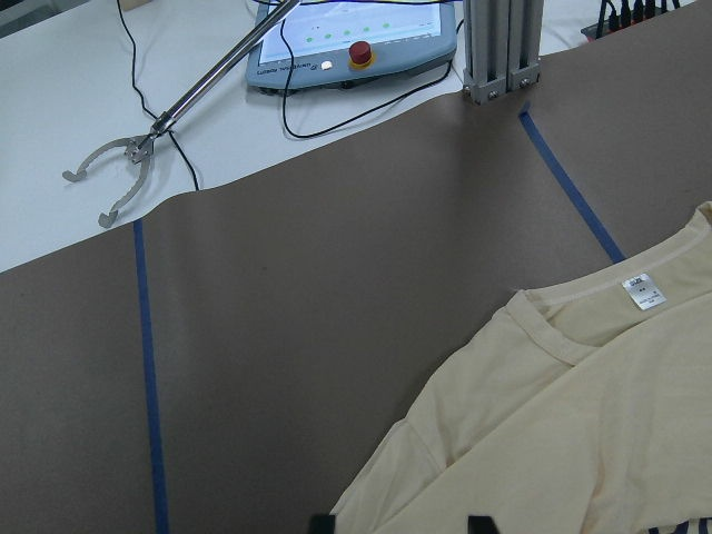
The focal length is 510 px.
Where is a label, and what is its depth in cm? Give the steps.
Pixel: (641, 288)
Endpoints: (633, 277), (653, 305)
Apparent size = √((653 − 633)² + (305 − 277)²) = 34 px
True size ≈ 2.5 cm
Depth = focal length × true size / apparent size = 510 × 2.5 / 34 = 37.5 cm
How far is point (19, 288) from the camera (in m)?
0.53
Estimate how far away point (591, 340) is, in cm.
37.8
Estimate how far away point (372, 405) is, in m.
0.39
